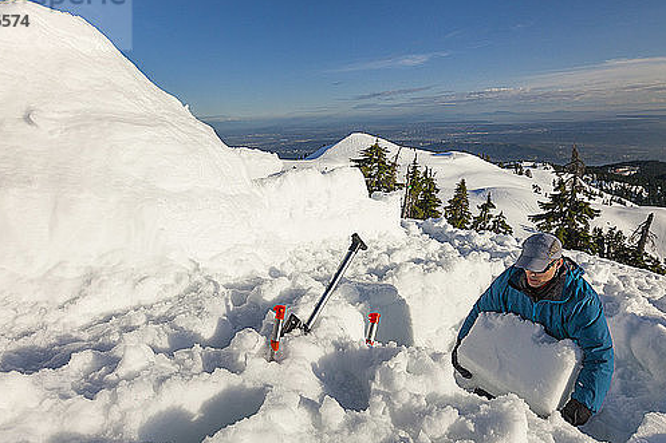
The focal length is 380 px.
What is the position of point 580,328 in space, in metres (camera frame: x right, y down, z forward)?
(2.51, 1.09, 3.82)

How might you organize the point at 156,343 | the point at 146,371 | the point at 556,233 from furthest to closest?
the point at 556,233 → the point at 156,343 → the point at 146,371

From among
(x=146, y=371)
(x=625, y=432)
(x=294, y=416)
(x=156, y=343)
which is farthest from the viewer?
(x=625, y=432)

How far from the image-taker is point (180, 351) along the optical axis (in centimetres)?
350

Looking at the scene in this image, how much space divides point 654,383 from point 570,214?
2757cm

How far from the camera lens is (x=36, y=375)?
2.96 meters

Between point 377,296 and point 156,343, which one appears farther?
point 377,296

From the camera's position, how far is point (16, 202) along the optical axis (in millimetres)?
4301

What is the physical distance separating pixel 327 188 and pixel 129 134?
416 cm

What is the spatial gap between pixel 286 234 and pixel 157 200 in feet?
8.58

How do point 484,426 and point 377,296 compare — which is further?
point 377,296

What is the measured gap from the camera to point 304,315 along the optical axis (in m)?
4.47

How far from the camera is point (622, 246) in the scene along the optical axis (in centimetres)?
3685

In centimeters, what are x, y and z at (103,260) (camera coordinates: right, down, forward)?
(-284, 48, 466)

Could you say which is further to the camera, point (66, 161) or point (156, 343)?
point (66, 161)

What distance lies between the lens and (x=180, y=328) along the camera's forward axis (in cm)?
403

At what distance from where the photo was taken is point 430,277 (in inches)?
257

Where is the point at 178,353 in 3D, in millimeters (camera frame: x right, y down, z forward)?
(-1418, 1222, 3465)

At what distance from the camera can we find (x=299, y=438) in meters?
2.57

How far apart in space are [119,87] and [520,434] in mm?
7528

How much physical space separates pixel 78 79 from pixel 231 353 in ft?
17.9

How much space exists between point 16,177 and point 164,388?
350 cm

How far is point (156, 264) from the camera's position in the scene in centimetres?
498
